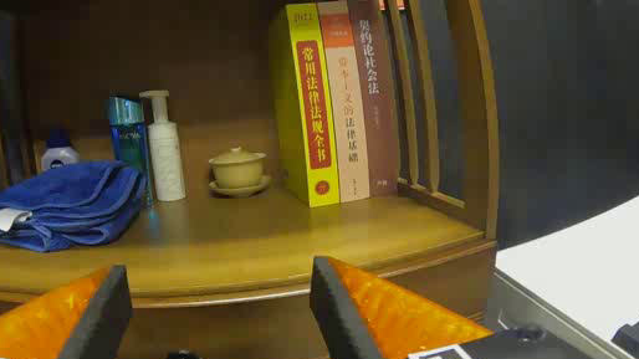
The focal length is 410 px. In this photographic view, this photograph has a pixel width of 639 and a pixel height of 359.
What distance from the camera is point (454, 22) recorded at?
0.353m

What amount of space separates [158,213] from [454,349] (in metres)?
0.530

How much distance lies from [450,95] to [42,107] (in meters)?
0.975

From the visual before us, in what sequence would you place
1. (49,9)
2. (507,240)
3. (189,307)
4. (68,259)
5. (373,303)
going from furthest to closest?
(507,240)
(49,9)
(68,259)
(189,307)
(373,303)

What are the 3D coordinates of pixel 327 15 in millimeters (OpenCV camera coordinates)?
(19, -245, 499)

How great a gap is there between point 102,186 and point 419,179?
1.307 ft

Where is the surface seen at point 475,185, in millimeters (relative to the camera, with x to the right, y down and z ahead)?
(153, 13, 378)

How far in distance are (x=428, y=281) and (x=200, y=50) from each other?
53.9cm

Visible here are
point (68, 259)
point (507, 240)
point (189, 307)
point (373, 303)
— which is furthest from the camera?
point (507, 240)

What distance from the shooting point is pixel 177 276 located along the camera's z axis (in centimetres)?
33.8

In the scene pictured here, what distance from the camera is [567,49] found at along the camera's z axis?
1.257 metres

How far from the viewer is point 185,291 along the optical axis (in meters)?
0.314

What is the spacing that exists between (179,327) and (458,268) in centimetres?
24.8

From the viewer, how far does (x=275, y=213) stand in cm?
52.8

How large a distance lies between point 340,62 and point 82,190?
1.223 feet

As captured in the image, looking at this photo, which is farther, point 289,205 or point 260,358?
point 289,205

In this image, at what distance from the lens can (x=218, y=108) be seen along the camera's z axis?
656 millimetres

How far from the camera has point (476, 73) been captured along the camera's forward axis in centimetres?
34.5

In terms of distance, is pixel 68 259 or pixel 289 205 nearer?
pixel 68 259

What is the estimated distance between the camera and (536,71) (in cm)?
122.5

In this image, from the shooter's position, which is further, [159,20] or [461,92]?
[159,20]

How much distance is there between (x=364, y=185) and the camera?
55.3 cm

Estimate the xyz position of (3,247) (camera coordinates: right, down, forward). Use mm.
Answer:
(-356, 114, 368)
